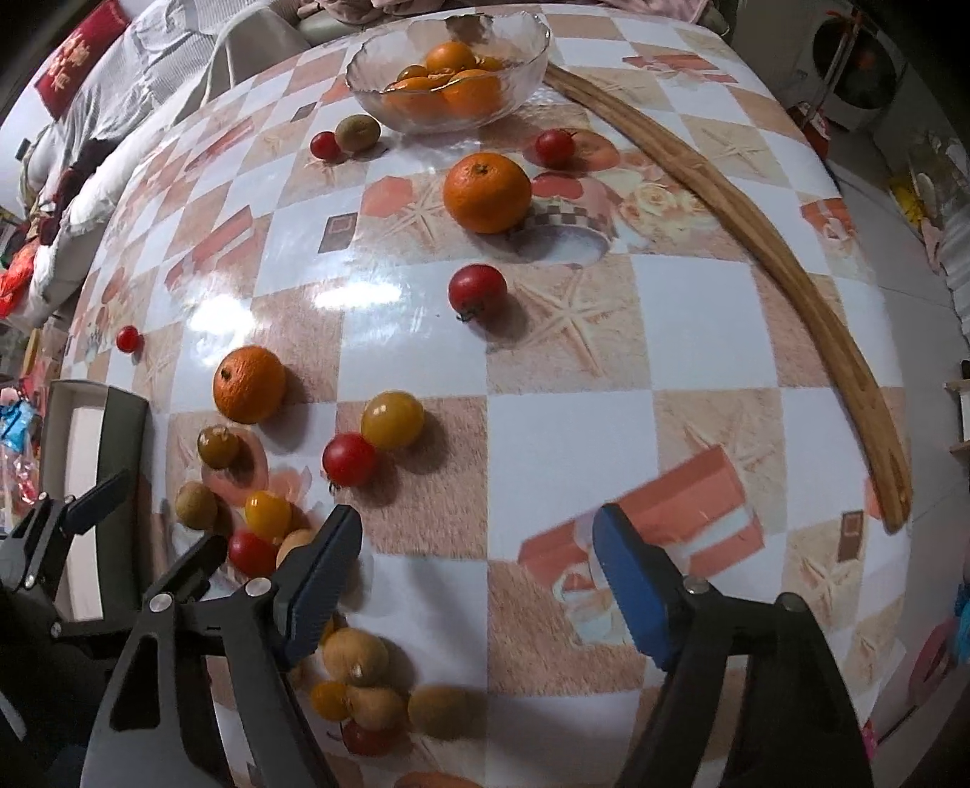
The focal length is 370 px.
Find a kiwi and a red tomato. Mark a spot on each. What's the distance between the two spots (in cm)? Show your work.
Kiwi: pixel (355, 657), depth ≈ 11.2 cm
Red tomato: pixel (476, 288), depth ≈ 13.3 cm
Difference in the image plane ≈ 14.4 cm
Depth difference = 13.3 - 11.2 = 2.1 cm
Straight-line distance = √(difference in the image plane² + depth difference²) = √(14.4² + 2.1²) = 14.6 cm
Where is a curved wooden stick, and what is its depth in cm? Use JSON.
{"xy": [729, 203], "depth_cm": 13.0}
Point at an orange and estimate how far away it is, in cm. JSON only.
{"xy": [486, 190], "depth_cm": 13.0}
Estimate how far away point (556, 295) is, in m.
0.148
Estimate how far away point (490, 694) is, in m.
0.123
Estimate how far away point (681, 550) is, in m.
0.122
